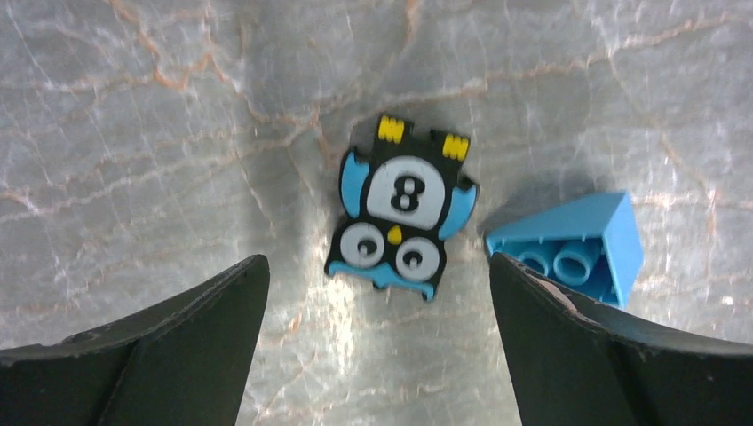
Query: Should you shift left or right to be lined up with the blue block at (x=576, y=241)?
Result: right
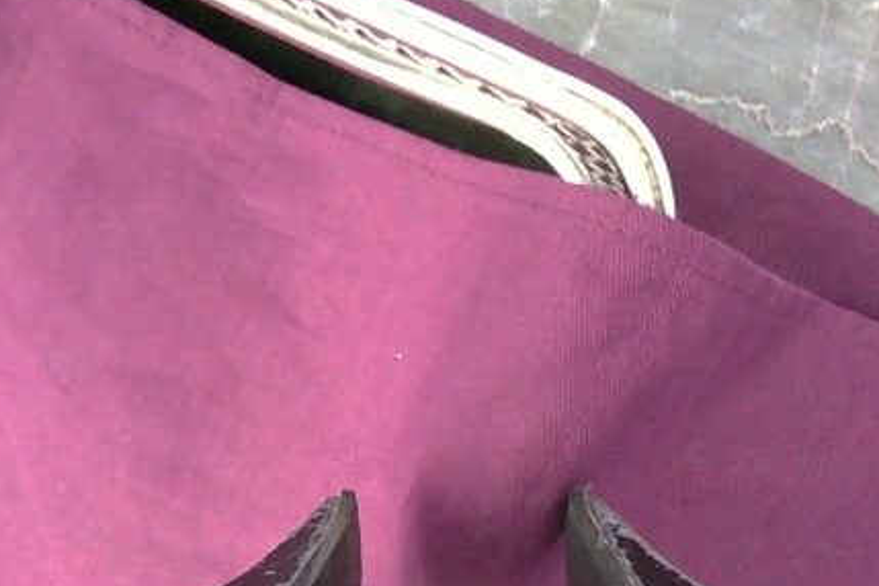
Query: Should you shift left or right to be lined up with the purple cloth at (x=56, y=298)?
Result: left
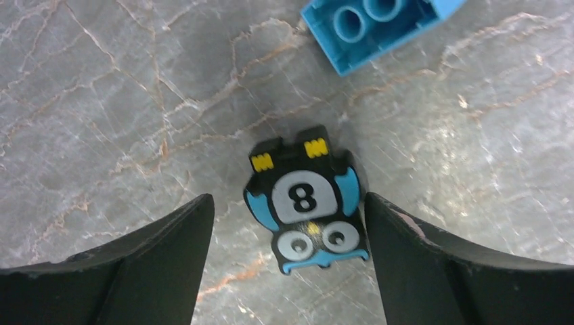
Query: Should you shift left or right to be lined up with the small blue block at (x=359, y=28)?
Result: right
